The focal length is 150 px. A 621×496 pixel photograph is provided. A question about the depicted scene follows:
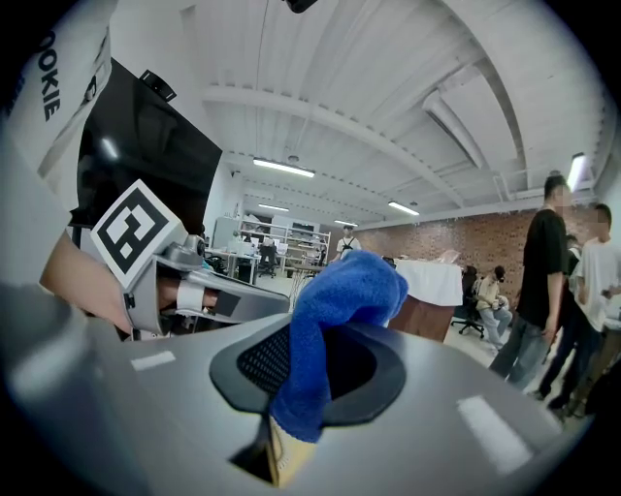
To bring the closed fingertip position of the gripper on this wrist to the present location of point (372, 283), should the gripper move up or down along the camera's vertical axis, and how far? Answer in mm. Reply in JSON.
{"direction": "up", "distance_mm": 29}

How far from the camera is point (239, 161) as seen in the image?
9.420ft

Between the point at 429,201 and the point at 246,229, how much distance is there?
5.924 metres

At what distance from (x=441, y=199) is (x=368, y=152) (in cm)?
263.3

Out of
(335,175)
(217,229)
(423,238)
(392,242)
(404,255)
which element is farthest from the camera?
(392,242)

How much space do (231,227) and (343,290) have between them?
3473 mm

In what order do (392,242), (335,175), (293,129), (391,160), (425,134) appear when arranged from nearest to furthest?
(425,134) < (293,129) < (391,160) < (335,175) < (392,242)

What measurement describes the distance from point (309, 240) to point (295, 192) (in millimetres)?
1710

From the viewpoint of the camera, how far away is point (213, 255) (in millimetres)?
2483

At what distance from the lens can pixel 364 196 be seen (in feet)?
13.519

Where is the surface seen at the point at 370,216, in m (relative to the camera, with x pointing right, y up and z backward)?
(2.231, 1.075, -5.358)

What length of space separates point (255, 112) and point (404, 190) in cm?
370.2

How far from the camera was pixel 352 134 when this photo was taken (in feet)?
5.793

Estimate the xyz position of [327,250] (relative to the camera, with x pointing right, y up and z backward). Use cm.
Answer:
(53.4, -21.1, -506.8)

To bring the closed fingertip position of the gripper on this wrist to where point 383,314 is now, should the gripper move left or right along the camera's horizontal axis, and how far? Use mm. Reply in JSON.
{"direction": "right", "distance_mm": 54}

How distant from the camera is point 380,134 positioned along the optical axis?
5.968ft

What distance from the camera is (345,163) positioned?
2.796m

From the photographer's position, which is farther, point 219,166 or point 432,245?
point 432,245

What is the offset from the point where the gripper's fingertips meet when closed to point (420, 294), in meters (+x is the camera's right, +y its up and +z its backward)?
(0.653, -0.244, -0.625)

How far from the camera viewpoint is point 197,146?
0.710m

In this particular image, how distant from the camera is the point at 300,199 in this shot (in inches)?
191.26

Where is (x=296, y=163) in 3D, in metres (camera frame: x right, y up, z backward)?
(-0.358, 1.853, -3.072)

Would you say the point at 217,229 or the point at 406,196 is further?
the point at 406,196

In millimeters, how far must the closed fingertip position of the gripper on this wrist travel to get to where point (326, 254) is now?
5015

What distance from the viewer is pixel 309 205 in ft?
16.223

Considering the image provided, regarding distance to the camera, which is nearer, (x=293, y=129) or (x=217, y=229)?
(x=293, y=129)

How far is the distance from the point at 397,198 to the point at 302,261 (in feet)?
11.964
